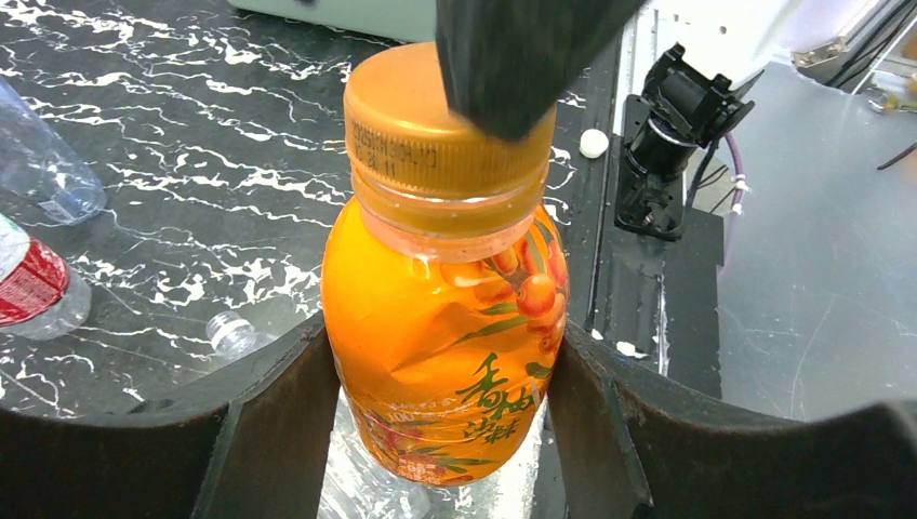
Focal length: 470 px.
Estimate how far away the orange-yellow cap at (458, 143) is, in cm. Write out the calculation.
Actual size ≈ 3.6 cm
Endpoints: (345, 123), (548, 159)
Size in pixels = √((548 − 345)² + (159 − 123)²) = 206 px
Distance = focal length × actual size ÷ size in pixels = 470 × 3.6 ÷ 206 = 8.2 cm
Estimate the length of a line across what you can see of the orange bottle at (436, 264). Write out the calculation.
Actual size ≈ 5.6 cm
Endpoints: (326, 251), (566, 280)
Size in pixels = √((566 − 326)² + (280 − 251)²) = 242 px
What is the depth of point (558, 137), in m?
0.535
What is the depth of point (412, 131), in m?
0.074
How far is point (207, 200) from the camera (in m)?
0.449
